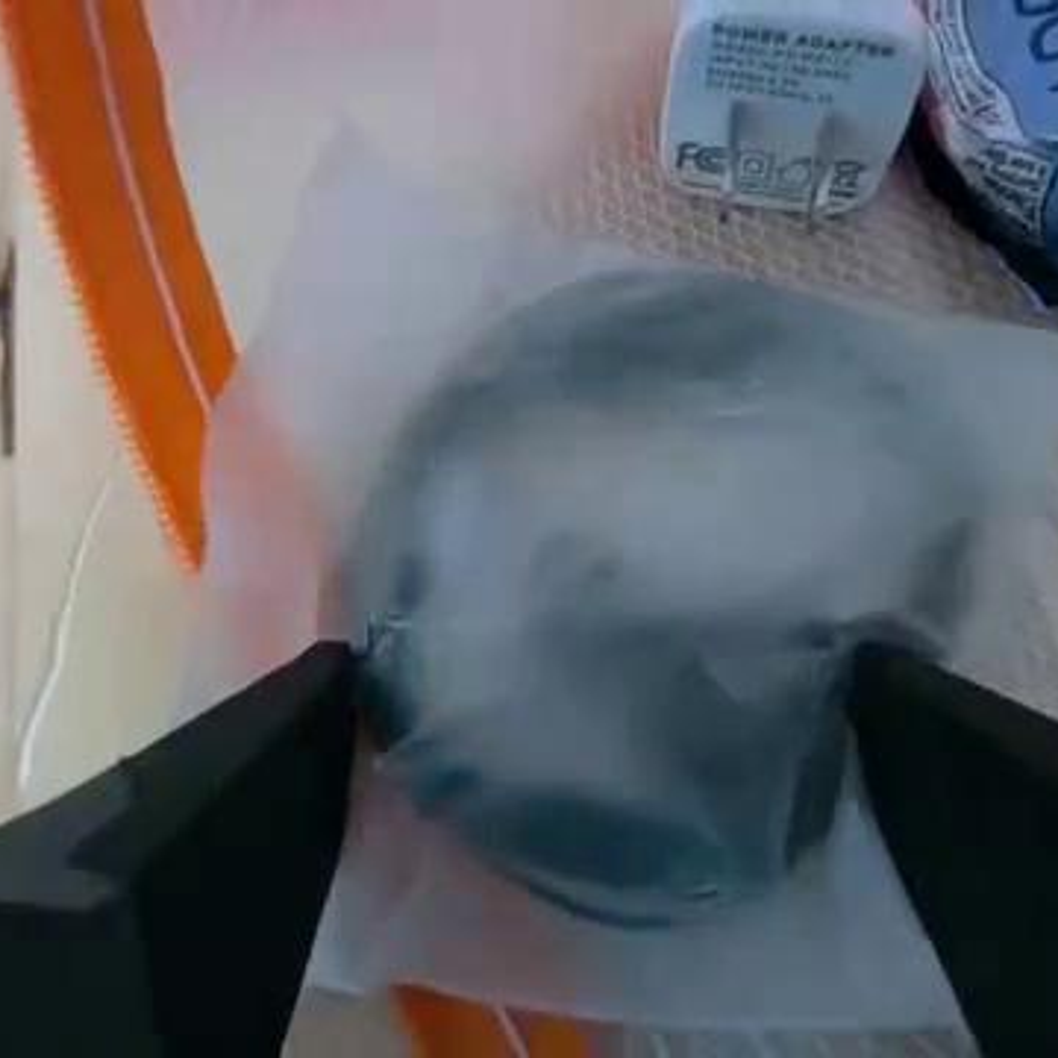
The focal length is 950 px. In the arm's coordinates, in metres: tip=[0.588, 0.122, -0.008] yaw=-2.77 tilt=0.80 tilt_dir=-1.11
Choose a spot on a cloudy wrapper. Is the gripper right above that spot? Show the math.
Cloudy wrapper: pixel (650, 589)
Where the gripper would land: (617, 693)
Offset right in the picture ≈ 0.004 m
Offset up in the picture ≈ 0.011 m
Picture right, in the arm's axes = (cos(yaw), sin(yaw)) = (cos(-2.77), sin(-2.77)) = (-0.932, -0.363)
Picture up, in the arm's axes = (-sin(yaw), cos(yaw)) = (0.363, -0.932)
Move = offset right × picture right + offset up × picture up = 0.004 × (-0.932, -0.363) + 0.011 × (0.363, -0.932) = (0.000, -0.012) m
New position = tip + move = (0.588, 0.122) + (0.000, -0.012) = (0.588, 0.110) m
Distance to move = √(0.000² + (-0.012)²) = 0.012 m
Lined up (within 0.02 m)? 0.012 < 0.02, so yes
